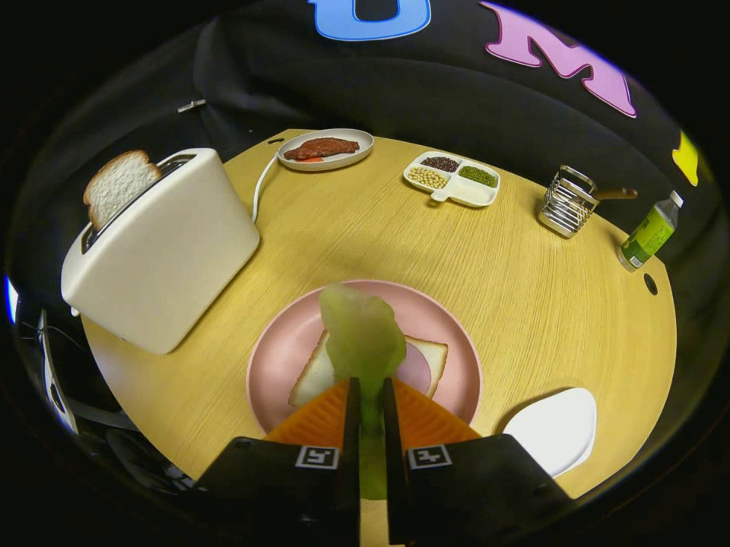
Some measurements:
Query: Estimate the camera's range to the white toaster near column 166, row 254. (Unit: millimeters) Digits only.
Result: 167
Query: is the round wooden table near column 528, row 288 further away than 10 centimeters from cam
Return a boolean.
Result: True
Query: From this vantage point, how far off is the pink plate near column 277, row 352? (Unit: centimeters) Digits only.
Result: 19.9
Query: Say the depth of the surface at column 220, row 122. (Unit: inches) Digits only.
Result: 23.9
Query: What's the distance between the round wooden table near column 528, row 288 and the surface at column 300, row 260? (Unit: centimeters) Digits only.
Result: 27.2
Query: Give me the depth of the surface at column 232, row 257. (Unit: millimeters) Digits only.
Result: 247
